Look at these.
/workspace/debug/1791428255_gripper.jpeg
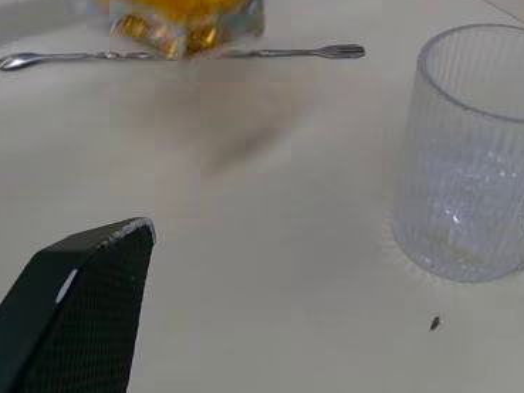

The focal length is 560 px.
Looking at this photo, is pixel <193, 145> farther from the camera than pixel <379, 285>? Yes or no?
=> yes
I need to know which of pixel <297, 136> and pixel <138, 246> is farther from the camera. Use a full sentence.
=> Comparing how far pixel <297, 136> and pixel <138, 246> are from the camera, the farther is pixel <297, 136>.
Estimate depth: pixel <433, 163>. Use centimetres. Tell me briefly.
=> The distance from the camera to pixel <433, 163> is 22.0 cm.
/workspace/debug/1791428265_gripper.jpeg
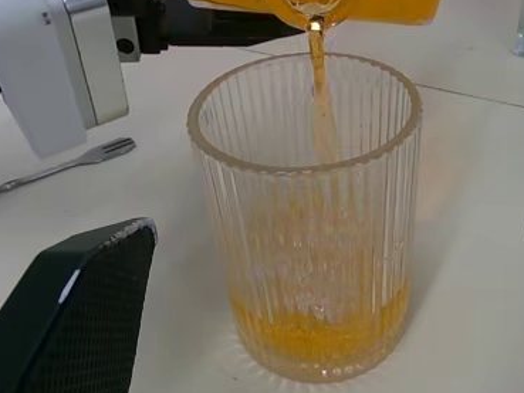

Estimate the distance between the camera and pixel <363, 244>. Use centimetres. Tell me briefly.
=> The range from the camera to pixel <363, 244> is 16.0 cm.
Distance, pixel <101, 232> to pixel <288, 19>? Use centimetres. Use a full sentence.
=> Pixel <288, 19> lies at a distance from pixel <101, 232> of about 10.7 cm.
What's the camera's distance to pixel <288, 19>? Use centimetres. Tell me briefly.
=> In camera coordinates, pixel <288, 19> has a depth of 17.3 cm.
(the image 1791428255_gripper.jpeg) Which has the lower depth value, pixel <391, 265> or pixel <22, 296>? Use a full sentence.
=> Of pixel <391, 265> and pixel <22, 296>, the camera is closer to pixel <22, 296>.
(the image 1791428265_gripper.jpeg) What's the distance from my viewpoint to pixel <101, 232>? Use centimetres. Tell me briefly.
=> The range from the camera to pixel <101, 232> is 9.1 cm.
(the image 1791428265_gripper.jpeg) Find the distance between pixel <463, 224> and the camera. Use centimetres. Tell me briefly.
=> The picture puts pixel <463, 224> at a depth of 24.4 cm.
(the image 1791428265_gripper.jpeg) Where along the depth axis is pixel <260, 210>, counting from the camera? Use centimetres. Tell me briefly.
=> The camera sees pixel <260, 210> at a depth of 15.4 cm.
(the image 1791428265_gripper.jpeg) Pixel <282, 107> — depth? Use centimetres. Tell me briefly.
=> The z-distance from the camera to pixel <282, 107> is 19.6 cm.
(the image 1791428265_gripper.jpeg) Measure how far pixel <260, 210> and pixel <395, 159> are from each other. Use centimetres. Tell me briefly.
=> Between pixel <260, 210> and pixel <395, 159>, the distance is 3.9 cm.
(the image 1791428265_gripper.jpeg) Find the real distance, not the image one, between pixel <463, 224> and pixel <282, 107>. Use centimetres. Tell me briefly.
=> Pixel <463, 224> and pixel <282, 107> are 10.6 cm apart.
